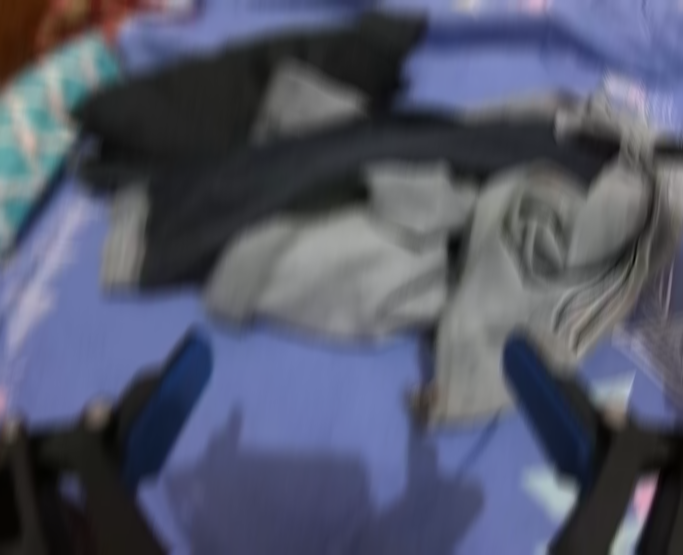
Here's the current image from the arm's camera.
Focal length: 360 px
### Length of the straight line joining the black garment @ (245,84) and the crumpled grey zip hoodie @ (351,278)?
301mm.

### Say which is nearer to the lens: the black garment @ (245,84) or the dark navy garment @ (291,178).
The dark navy garment.

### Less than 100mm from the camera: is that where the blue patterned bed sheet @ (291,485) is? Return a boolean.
False

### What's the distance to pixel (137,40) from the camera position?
456mm.

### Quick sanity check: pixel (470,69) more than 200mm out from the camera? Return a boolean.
True

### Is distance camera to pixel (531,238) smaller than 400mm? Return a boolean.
True

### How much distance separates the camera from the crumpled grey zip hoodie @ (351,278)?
228mm.

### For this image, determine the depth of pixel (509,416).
192mm.

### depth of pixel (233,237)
249mm.

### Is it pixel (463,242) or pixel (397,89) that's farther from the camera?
Pixel (397,89).

